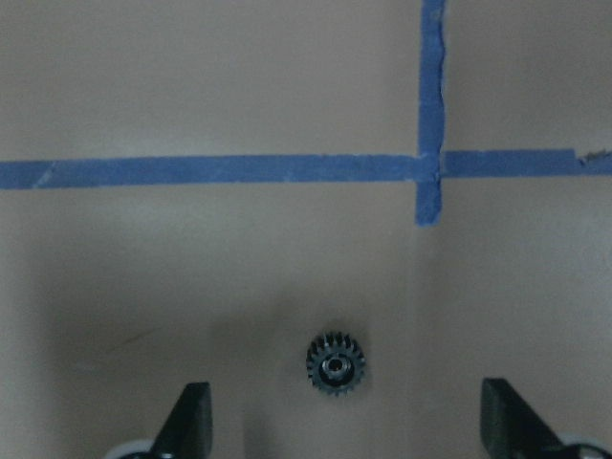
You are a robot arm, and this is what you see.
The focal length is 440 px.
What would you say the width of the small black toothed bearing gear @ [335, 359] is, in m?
Roughly 0.022 m
